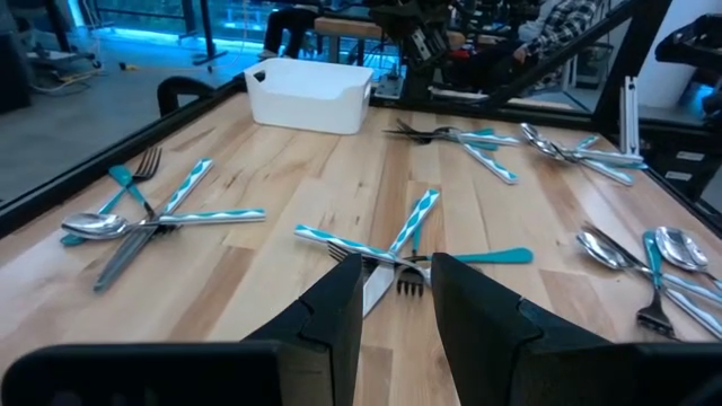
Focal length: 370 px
The z-distance from the camera to pixel (231, 329) is 266mm.
In camera coordinates, pixel (10, 131) has a depth of 2490mm.
The range from the camera to pixel (605, 201) is 474mm.
In this photo, of pixel (260, 204) and pixel (123, 254), the more distant one is pixel (260, 204).
Pixel (84, 100) is at a depth of 3056mm.
